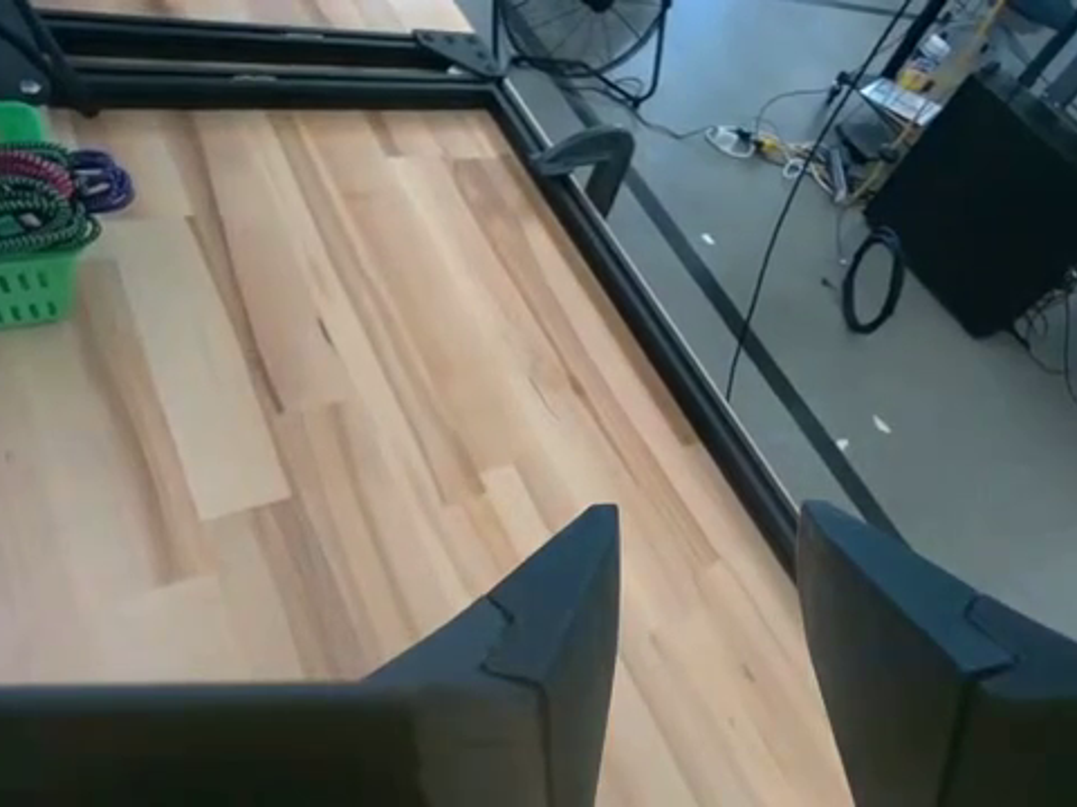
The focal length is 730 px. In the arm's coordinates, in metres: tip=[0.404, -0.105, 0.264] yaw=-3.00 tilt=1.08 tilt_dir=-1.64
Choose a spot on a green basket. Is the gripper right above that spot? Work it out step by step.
Green basket: at (10, 292)
Going straight down, the gripper lands: below the picture
Offset right in the picture ≈ -0.240 m
Offset up in the picture ≈ 0.201 m
Picture right, in the arm's axes = (cos(yaw), sin(yaw)) = (cos(-3.00), sin(-3.00)) = (-0.990, -0.141)
Picture up, in the arm's axes = (-sin(yaw), cos(yaw)) = (0.141, -0.990)
Move = offset right * picture right + offset up * picture up = -0.240 * (-0.990, -0.141) + 0.201 * (0.141, -0.990) = (0.266, -0.165) m
Goal = tip + move = (0.404, -0.105) + (0.266, -0.165) = (0.670, -0.270) m
Length of the move = sqrt(0.266^2 + (-0.165)^2) = 0.313 m
Lined up (within 0.02 m)? 0.313 >= 0.02, so no
